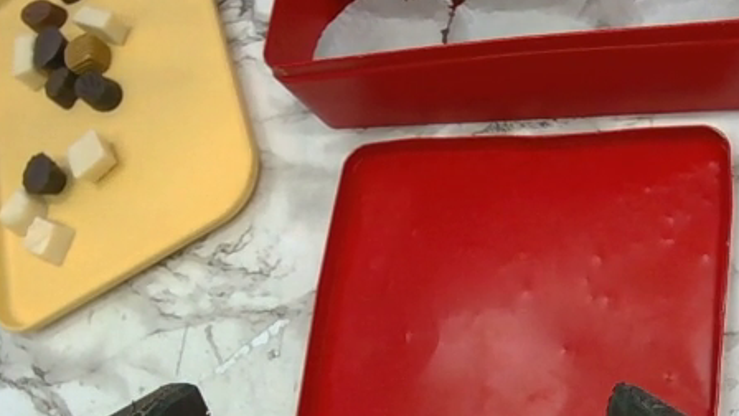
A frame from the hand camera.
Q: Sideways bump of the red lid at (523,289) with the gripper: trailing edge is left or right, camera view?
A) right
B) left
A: B) left
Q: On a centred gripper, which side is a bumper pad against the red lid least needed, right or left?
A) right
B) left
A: B) left
